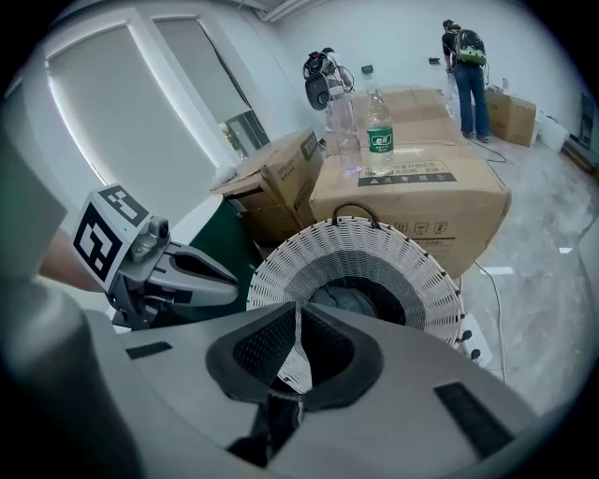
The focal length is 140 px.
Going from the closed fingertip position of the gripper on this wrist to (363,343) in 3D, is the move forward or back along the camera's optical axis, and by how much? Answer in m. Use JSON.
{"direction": "back", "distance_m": 0.055}

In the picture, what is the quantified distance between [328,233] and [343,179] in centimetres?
16.3

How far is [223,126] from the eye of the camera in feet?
3.971

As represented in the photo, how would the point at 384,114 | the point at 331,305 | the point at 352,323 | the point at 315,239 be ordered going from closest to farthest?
the point at 352,323 < the point at 384,114 < the point at 315,239 < the point at 331,305

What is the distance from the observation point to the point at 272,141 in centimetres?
102.6

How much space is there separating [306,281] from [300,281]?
2.6cm

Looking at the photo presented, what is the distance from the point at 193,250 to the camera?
0.172m

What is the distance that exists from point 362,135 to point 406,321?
0.686 m

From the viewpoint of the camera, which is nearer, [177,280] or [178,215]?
[177,280]

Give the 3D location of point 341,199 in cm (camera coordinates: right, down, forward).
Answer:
(10.0, -8.8, 34.3)

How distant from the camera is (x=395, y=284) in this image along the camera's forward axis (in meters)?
0.365

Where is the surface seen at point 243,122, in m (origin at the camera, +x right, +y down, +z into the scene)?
(-0.707, -1.390, 1.401)

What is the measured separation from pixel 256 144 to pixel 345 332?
6.875 ft

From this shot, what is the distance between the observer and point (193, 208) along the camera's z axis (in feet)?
3.198

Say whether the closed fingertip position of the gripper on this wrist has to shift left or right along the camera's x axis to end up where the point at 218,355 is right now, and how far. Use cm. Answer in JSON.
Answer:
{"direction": "left", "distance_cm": 2.6}

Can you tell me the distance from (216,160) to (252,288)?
4.006ft

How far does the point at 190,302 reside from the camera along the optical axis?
0.117m

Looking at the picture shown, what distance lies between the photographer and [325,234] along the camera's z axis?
0.402 metres

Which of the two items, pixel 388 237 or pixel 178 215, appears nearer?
pixel 388 237

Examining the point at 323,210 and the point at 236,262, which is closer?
the point at 323,210

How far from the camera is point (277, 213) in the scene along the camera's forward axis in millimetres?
672

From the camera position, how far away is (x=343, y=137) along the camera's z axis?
317 millimetres

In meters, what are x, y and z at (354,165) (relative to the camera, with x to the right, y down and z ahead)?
(0.152, -0.200, 0.368)

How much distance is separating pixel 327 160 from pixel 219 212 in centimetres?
46.6

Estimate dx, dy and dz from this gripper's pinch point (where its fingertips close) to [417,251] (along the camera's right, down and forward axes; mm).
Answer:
(227, -22, 115)

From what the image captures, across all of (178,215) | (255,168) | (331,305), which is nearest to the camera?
(331,305)

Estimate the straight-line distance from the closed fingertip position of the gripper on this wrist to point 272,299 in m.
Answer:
0.316
